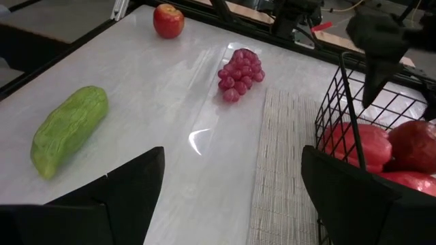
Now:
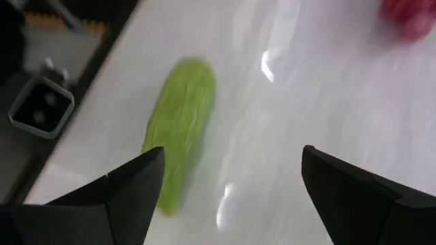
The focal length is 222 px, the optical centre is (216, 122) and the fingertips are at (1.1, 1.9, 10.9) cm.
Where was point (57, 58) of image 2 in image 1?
out of view
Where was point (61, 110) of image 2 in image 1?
out of view
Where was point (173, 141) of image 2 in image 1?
[64, 124]
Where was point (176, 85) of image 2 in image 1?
[78, 97]
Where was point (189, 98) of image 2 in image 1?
[84, 105]
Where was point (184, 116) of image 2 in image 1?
[77, 113]
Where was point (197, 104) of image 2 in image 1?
[89, 109]
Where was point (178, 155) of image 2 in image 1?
[65, 132]
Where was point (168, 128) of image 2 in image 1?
[63, 117]
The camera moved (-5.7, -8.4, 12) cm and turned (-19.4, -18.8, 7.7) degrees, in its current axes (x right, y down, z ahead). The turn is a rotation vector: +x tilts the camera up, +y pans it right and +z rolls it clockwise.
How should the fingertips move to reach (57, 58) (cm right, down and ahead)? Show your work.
Same point in image 1: out of view, so can't triangulate
Depth by eye ≈ 25.3 cm
Right of the camera ≈ -18.4 cm
Down from the camera ≈ -7.4 cm
Offset = (right, down, depth) − fingertips = (-18.4, -7.4, 25.3) − (1.1, 1.9, 10.9) = (-19.5, -9.3, 14.4) cm
Would closing now pinch that exact spot? no
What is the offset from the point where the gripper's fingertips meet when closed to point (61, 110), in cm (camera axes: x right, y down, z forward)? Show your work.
Same point in image 1: out of view, so can't triangulate
Depth by eye ≈ 21.0 cm
Right of the camera ≈ -14.9 cm
Down from the camera ≈ -1.2 cm
Offset = (right, down, depth) − fingertips = (-14.9, -1.2, 21.0) − (1.1, 1.9, 10.9) = (-16.0, -3.1, 10.1) cm
Would closing now pinch that exact spot? no
